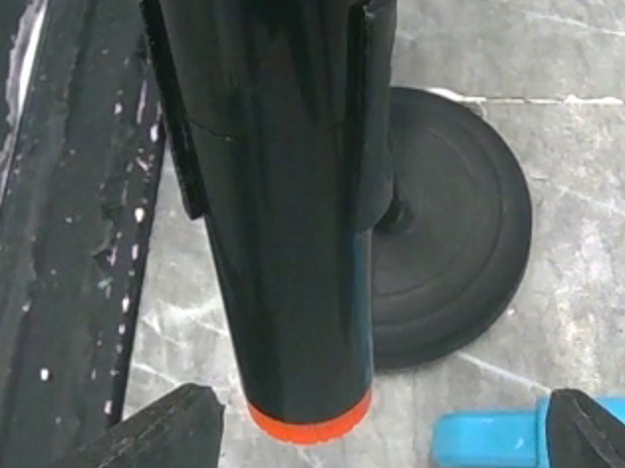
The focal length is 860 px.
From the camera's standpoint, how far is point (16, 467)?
0.332 metres

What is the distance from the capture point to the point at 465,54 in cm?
37.0

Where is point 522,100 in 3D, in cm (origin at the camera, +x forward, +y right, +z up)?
(35.7, 8.8, 5.6)

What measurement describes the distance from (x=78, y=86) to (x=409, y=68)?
5.70 inches

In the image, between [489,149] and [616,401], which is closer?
[616,401]

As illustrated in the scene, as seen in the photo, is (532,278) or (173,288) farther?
(173,288)

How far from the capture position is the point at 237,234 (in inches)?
6.47

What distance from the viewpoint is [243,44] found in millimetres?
133

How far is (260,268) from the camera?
16.9 cm

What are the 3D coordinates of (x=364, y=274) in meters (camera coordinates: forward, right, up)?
(0.180, 0.011, -0.009)

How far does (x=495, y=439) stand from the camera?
0.924 feet

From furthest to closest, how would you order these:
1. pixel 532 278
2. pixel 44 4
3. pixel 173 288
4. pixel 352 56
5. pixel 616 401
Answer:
pixel 44 4, pixel 173 288, pixel 532 278, pixel 616 401, pixel 352 56

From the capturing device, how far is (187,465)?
0.136 meters

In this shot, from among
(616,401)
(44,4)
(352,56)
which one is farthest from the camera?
(44,4)

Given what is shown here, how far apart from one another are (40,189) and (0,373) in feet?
0.259

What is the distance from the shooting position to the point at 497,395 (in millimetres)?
312

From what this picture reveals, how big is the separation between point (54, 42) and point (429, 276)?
205 mm

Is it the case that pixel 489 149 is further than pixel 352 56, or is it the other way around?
pixel 489 149

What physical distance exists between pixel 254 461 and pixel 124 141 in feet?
0.490

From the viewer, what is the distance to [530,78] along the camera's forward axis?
0.360 metres

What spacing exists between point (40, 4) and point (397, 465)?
263 millimetres

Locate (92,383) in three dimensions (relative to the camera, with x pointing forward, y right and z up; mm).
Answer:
(341, -84, -58)

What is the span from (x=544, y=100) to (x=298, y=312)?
21.6 cm
